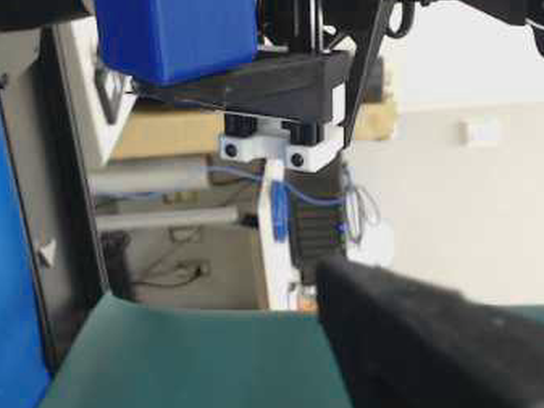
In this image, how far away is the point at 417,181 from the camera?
10.297 feet

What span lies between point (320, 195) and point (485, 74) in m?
0.802

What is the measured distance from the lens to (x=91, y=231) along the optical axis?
0.938m

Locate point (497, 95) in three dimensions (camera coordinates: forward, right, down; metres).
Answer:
(3.020, 0.629, -0.302)

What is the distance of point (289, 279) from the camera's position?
2495 millimetres

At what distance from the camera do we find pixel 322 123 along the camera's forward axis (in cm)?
38.8

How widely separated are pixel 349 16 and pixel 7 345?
1.493 feet

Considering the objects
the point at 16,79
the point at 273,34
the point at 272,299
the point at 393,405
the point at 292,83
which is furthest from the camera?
the point at 272,299

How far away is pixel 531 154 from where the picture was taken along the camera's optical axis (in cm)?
307.9

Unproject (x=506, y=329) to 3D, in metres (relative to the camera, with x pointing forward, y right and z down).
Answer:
(0.114, 0.025, 0.013)

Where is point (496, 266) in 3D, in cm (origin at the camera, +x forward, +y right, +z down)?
(317.7, 66.0, 18.7)

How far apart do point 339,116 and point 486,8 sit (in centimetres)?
7.1

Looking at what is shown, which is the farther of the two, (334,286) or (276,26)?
(276,26)

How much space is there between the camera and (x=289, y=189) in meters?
2.442

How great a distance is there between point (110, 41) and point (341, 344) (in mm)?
207

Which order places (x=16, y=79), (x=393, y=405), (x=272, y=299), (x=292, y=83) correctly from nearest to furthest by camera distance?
1. (x=393, y=405)
2. (x=292, y=83)
3. (x=16, y=79)
4. (x=272, y=299)

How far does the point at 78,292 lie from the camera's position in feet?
3.046

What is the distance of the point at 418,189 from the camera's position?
314.3 centimetres

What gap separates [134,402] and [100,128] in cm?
41.9

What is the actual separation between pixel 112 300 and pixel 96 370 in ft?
0.374

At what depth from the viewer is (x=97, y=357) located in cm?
89.2

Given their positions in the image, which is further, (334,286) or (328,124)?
(328,124)

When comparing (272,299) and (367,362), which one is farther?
(272,299)
